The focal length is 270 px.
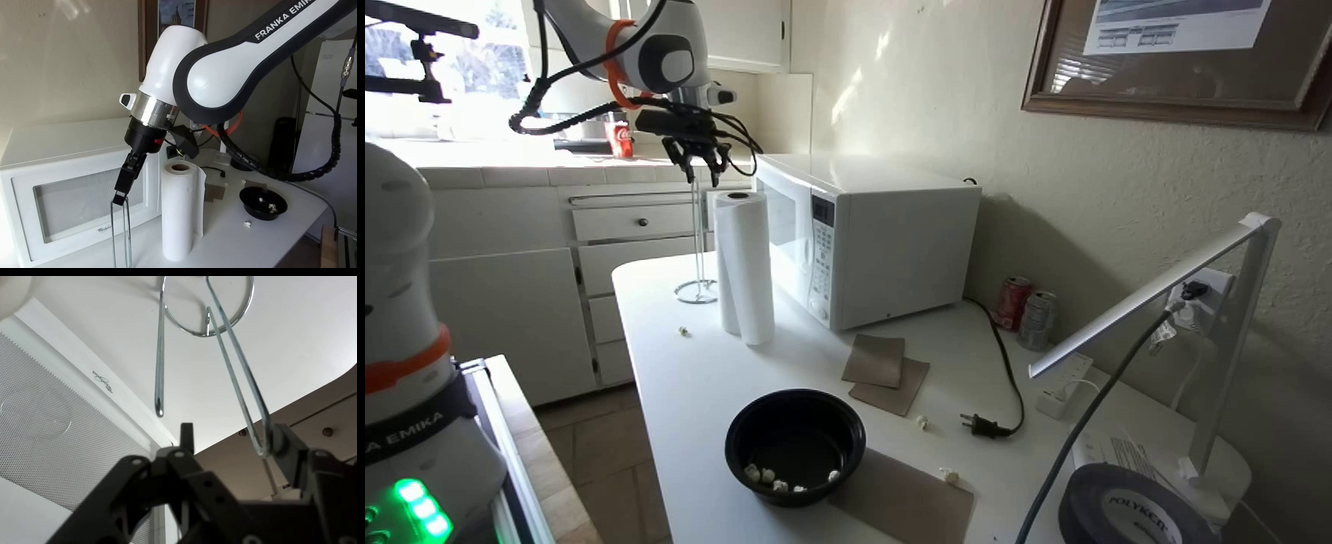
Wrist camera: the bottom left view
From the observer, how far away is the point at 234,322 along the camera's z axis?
0.397 metres

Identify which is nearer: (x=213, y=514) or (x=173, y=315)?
(x=213, y=514)

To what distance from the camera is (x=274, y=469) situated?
0.862 metres

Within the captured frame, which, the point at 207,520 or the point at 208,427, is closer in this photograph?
the point at 207,520

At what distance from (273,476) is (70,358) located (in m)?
0.714

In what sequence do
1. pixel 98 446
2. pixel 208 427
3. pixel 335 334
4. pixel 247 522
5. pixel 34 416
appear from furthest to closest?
pixel 208 427, pixel 335 334, pixel 98 446, pixel 34 416, pixel 247 522

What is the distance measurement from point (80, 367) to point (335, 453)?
0.705m

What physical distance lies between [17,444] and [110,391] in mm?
164

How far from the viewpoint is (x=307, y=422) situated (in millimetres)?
853

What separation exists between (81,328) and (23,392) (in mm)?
138

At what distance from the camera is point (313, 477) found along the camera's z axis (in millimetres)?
100

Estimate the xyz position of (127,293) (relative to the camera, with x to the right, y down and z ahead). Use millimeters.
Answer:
(-67, -155, 365)

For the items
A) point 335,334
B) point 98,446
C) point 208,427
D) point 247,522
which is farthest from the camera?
point 208,427

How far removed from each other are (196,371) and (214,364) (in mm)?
31

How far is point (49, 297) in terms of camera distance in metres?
0.357

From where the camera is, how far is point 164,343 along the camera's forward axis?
0.415 meters

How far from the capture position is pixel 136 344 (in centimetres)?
41.2

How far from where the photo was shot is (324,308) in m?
0.390

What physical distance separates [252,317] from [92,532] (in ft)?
1.252

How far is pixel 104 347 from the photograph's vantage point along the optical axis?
40.7cm

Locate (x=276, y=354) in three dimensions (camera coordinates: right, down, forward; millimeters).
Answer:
(158, -89, 437)

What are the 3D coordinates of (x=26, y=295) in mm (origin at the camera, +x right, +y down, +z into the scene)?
(-58, -44, 106)
